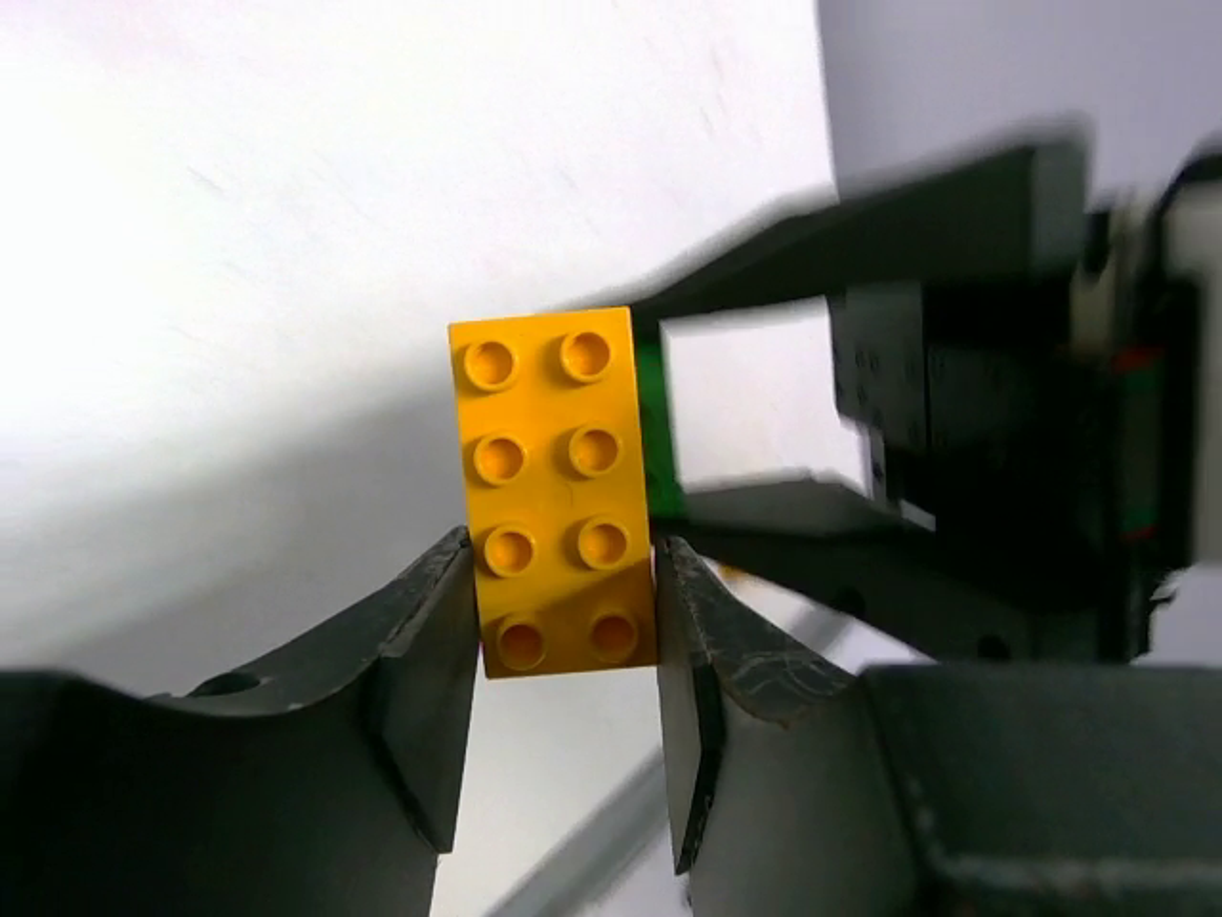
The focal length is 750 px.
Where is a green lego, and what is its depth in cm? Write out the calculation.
Pixel: (663, 491)
Edge pixels: (648, 343), (667, 516)
Size in pixels = √((667 - 648)² + (516 - 343)²) = 174 px
True size ≈ 4.4 cm
Distance from the camera = focal length × true size / size in pixels = 750 × 4.4 / 174 = 19.0 cm
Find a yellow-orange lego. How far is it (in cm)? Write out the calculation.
Pixel: (545, 383)
Edge pixels: (538, 315), (574, 670)
Size in pixels = √((574 - 538)² + (670 - 315)²) = 357 px
True size ≈ 6.6 cm
Distance from the camera = focal length × true size / size in pixels = 750 × 6.6 / 357 = 13.9 cm
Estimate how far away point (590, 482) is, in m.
0.136
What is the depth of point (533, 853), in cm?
38.3
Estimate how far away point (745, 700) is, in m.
0.067
